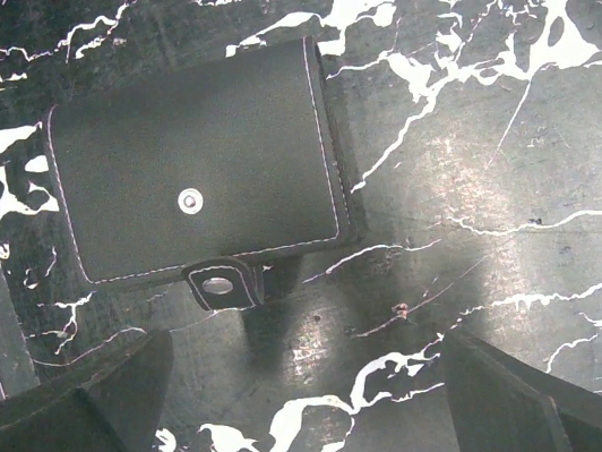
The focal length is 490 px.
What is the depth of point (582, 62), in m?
0.17
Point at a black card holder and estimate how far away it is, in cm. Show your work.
Position in the image: (199, 170)
Edges: (63, 212), (334, 142)
Apparent size = √((334 - 63)² + (212 - 142)²) = 280 px
True size ≈ 10.3 cm
Distance = focal length · true size / apparent size = 490 · 10.3 / 280 = 18.0 cm
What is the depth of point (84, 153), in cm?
17.8
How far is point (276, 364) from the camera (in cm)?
19.8
